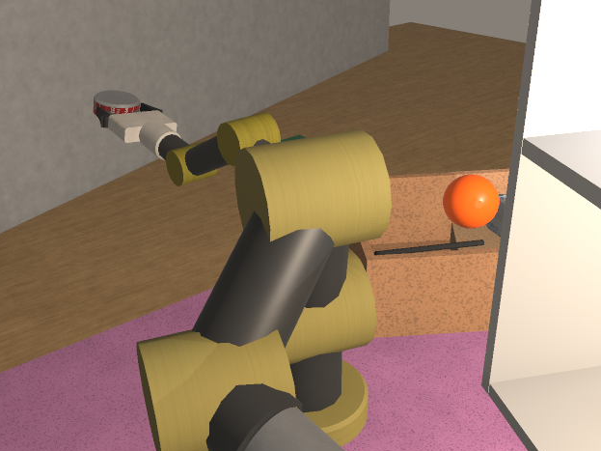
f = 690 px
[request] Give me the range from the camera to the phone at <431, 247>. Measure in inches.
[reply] 38.9 in.
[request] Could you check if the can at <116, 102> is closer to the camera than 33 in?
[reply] No.
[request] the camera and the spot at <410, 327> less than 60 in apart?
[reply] Yes.
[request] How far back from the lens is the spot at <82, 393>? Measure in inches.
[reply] 32.7 in.
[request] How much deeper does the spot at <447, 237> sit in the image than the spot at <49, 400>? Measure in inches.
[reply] 13.2 in.
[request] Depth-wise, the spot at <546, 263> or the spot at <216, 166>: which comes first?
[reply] The spot at <546, 263>.
